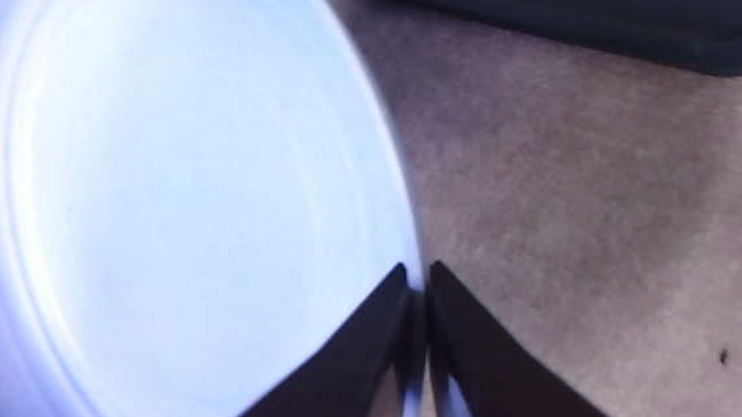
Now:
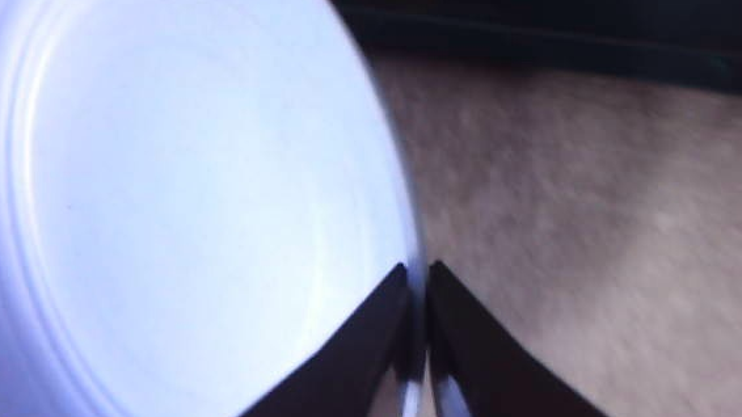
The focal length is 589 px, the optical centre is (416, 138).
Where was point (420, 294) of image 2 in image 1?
on the gripper
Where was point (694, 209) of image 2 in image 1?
[664, 149]
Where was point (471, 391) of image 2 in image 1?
on the gripper
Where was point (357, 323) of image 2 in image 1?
on the gripper
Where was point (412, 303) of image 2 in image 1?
on the gripper
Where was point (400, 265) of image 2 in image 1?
on the gripper
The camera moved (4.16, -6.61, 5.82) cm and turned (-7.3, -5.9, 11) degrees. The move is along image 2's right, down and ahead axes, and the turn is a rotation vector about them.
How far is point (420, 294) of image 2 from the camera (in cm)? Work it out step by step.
In image 1: it moves with the camera, so can't triangulate
Depth by eye ≈ 10.7 cm
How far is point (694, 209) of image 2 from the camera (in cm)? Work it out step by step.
In image 1: (664, 149)
Lens distortion: small
Corrected for the turn = (664, 149) rotated by (7.3, 5.9, -11) degrees = (732, 16)
Parallax in y = 16 − 209 = -193 px
Pixels from centre = 16 − 138 = -122 px
Depth = (focal length × move down − pixels from centre × move ahead) ÷ parallax = (589 × (-6.61) − (-122) × 5.82) ÷ (-193) = (-3893.29 − (-710.04)) ÷ (-193) = -3183.25 ÷ (-193) = 16.5 cm
